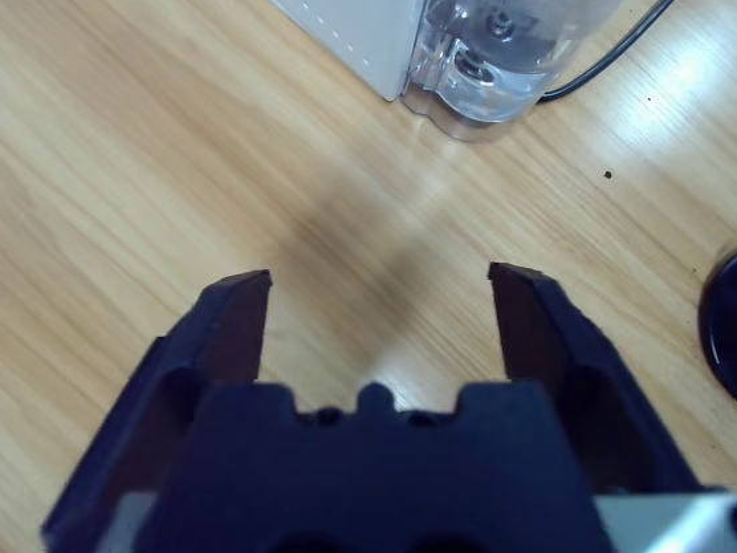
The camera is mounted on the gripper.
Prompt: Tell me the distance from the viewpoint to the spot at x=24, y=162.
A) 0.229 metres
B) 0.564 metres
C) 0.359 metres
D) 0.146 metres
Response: A

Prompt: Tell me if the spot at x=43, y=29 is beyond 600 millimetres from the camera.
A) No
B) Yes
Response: A

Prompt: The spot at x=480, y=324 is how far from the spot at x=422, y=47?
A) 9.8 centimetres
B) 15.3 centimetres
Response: B

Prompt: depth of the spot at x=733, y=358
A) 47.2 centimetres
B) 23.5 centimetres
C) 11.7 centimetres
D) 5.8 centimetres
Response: B

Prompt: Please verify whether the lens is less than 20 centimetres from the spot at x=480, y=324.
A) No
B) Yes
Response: A

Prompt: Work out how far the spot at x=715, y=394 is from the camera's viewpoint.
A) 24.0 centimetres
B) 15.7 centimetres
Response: A

